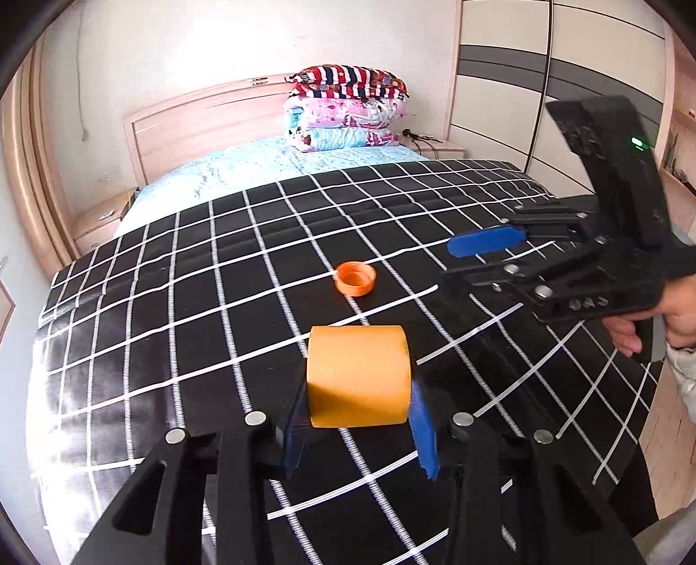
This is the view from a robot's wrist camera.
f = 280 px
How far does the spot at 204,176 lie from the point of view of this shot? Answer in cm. Approx. 119.1 cm
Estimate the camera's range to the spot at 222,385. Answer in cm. Approx. 15.4 cm
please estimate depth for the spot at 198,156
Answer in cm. Approx. 143.9 cm
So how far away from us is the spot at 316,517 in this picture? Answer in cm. Approx. 10.1 cm
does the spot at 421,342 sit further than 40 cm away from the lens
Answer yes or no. No
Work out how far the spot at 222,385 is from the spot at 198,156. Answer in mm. Approx. 1789 mm
